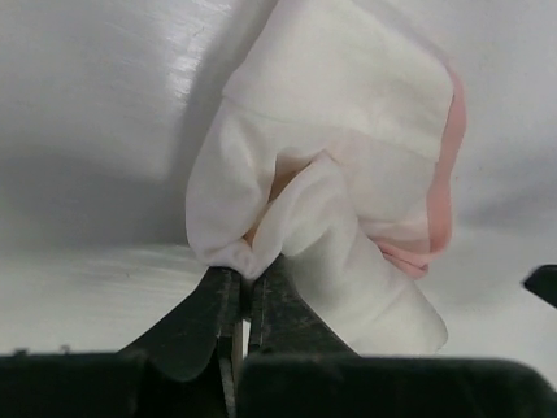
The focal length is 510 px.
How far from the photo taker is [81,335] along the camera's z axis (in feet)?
0.523

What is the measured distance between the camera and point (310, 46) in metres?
0.122

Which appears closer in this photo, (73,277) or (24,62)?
(24,62)

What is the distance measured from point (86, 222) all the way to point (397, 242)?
10.5 centimetres

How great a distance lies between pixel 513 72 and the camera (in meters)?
0.166

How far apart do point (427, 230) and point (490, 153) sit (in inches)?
1.45

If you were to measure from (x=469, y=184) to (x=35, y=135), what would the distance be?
15.0cm

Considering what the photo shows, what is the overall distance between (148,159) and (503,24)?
0.367 ft

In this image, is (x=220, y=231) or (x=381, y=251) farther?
(x=381, y=251)

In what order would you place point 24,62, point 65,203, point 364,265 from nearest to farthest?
1. point 24,62
2. point 65,203
3. point 364,265

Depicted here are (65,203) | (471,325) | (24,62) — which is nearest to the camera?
(24,62)

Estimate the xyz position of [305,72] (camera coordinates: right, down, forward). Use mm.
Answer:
(7, -34, 126)

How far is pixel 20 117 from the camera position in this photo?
11.2 centimetres

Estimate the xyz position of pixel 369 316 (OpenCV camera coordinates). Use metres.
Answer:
(0.028, 0.033, 0.155)

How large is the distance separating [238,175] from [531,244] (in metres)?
0.175

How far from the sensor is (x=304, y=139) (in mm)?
135

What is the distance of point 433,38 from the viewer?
0.145 metres

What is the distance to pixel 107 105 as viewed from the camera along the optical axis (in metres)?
0.118

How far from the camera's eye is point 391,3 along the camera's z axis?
5.21 inches

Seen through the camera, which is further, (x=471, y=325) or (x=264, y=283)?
(x=471, y=325)

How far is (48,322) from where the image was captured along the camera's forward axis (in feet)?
0.496

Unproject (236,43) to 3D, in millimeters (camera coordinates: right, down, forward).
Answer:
(-10, -40, 122)

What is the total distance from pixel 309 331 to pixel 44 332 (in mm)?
103
